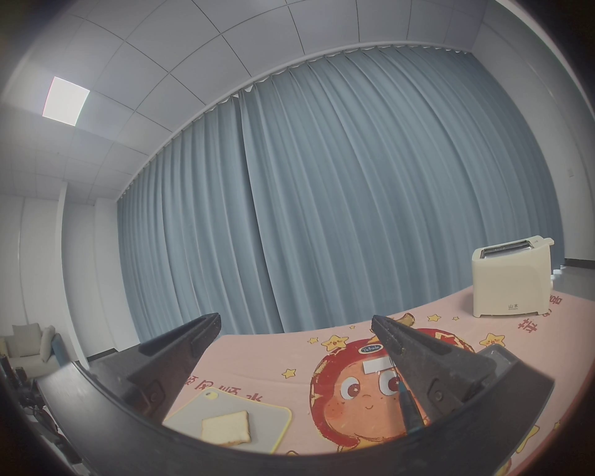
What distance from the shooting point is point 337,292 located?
1005 mm

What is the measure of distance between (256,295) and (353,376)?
99.0cm

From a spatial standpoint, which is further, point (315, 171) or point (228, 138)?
point (228, 138)

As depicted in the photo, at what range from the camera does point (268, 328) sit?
1.10 m

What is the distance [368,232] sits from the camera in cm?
97.0

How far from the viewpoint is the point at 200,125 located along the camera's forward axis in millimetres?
1451

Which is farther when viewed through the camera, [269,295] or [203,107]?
[203,107]

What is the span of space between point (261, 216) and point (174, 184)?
126.8cm

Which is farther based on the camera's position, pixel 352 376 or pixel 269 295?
pixel 269 295

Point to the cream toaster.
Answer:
[511, 277]

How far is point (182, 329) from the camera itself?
0.210 ft

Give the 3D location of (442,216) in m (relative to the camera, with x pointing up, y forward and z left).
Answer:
(0.142, 0.840, -0.969)

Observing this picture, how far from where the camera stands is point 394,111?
0.91 metres

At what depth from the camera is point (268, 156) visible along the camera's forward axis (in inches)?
45.64

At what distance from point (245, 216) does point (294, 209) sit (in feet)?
1.25

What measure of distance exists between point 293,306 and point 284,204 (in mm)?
721

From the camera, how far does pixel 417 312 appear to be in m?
0.43

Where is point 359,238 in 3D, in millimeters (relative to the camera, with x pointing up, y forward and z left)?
(-7, 983, -397)
